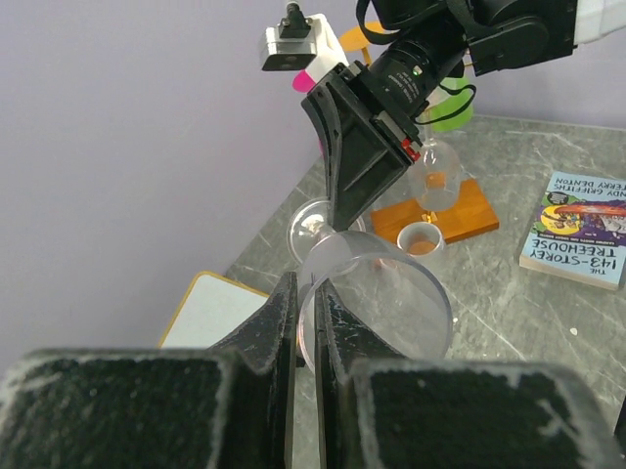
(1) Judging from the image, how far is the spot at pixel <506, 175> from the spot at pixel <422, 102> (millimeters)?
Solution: Looks like 501 millimeters.
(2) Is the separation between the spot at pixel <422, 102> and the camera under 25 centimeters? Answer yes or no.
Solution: No
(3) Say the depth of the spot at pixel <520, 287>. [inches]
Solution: Roughly 23.6 inches.
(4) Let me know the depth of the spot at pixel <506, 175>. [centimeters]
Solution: It's about 74.0 centimeters away.
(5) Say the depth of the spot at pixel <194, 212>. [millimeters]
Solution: The camera is 753 millimeters from the spot at pixel <194, 212>.
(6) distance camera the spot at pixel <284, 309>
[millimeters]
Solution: 107 millimeters from the camera.
